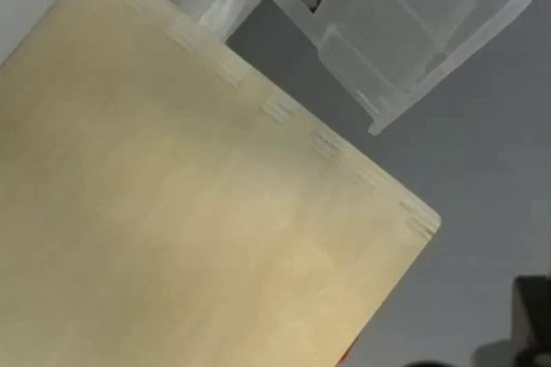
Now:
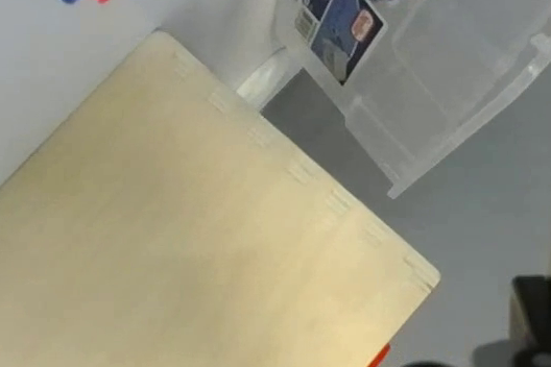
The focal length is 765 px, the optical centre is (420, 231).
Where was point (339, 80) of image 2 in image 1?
[309, 7]
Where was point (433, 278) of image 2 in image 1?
[433, 223]
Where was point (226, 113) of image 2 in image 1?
[190, 47]
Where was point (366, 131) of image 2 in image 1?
[342, 64]
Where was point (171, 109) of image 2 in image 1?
[125, 47]
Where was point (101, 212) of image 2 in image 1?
[54, 169]
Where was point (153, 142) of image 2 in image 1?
[107, 86]
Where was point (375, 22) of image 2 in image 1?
out of view
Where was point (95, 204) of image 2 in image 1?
[46, 161]
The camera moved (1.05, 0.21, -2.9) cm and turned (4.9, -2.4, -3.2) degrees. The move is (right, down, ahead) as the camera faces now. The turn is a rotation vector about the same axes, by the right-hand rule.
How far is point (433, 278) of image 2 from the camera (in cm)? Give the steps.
Match in image 1: (433, 223)
Lens distortion: small
With the camera's turn undone = (433, 223) rotated by (-4.9, 2.4, 3.2) degrees = (464, 290)
Shift in x = 464 − 433 = 31 px
Pixels from centre = 464 − 420 = 44 px
Depth = (focal length × move right − pixels from centre × move ahead) / shift = (765 × 1.05 − 44 × (-2.9)) / 31 = (803.25 − (-127.6)) / 31 = 930.85 / 31 = 30.0 cm
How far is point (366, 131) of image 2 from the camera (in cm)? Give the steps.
Match in image 1: (342, 64)
Lens distortion: small
With the camera's turn undone = (342, 64) rotated by (-4.9, 2.4, 3.2) degrees = (383, 129)
Shift in x = 383 − 366 = 17 px
Pixels from centre = 383 − 420 = -37 px
Depth = (focal length × move right − pixels from centre × move ahead) / shift = (765 × 1.05 − (-37) × (-2.9)) / 17 = (803.25 − 107.3) / 17 = 695.95 / 17 = 40.9 cm
